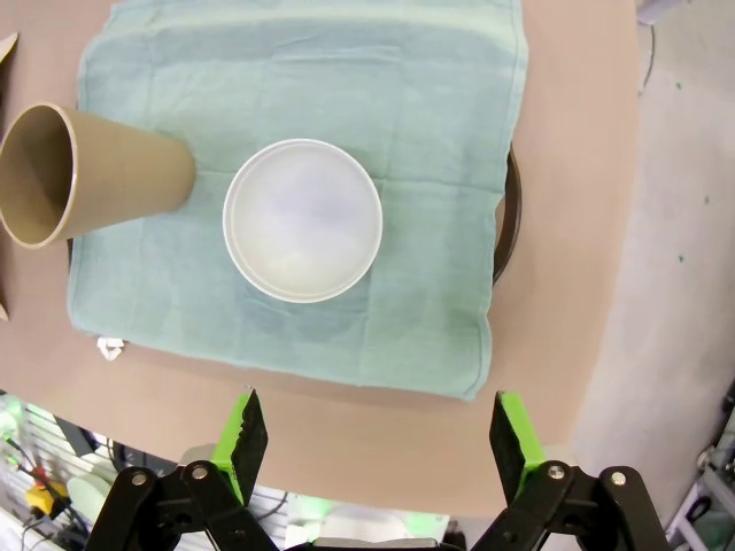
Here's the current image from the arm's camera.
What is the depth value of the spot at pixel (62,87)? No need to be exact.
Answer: approximately 13 inches
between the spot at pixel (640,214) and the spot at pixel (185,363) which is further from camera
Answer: the spot at pixel (640,214)
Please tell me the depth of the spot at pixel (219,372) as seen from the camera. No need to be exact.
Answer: approximately 15 inches
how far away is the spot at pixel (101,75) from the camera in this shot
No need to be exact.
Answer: approximately 12 inches
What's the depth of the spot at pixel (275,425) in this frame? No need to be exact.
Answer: approximately 15 inches
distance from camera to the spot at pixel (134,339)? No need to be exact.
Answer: approximately 14 inches
